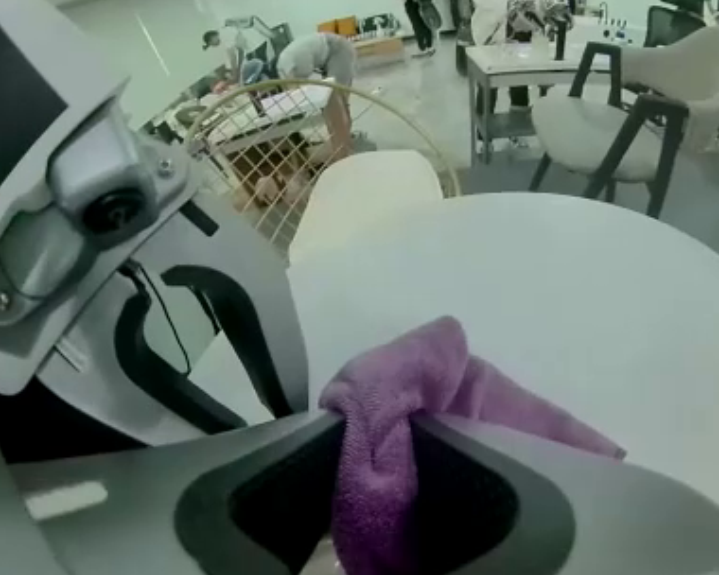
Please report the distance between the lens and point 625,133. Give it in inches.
Looks like 16.9 in.
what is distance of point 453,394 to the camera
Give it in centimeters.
The camera is 12.0 cm from point 453,394.
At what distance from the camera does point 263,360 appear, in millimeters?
Roughly 130 mm.
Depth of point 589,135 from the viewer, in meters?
It's 0.552 m away.
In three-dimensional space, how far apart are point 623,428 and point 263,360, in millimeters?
Estimated: 208 mm.
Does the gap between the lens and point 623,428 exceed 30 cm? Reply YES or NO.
NO.
